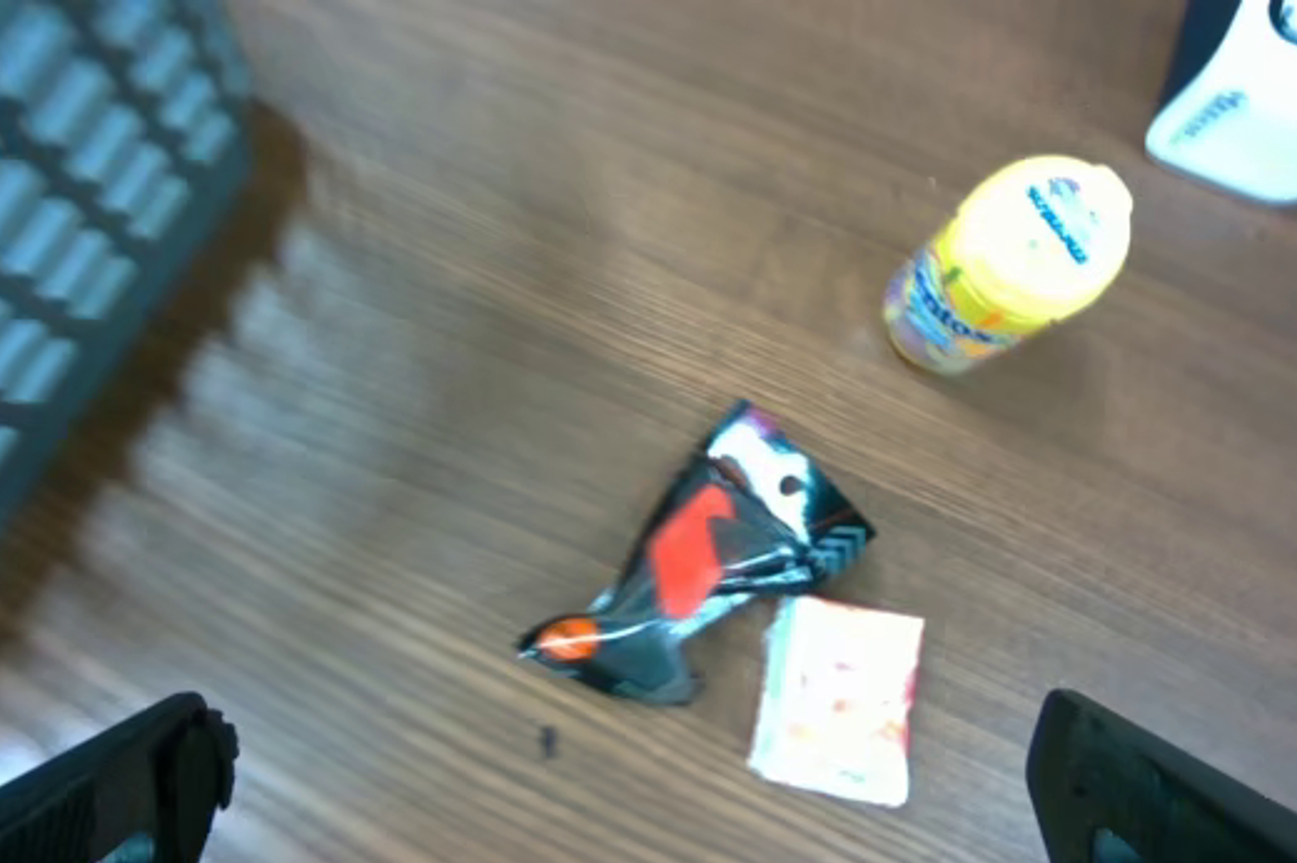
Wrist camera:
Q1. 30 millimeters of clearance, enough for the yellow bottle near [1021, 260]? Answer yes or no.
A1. no

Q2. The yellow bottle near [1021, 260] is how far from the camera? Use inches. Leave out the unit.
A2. 11.2

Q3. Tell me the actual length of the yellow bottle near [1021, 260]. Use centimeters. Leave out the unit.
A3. 10.2

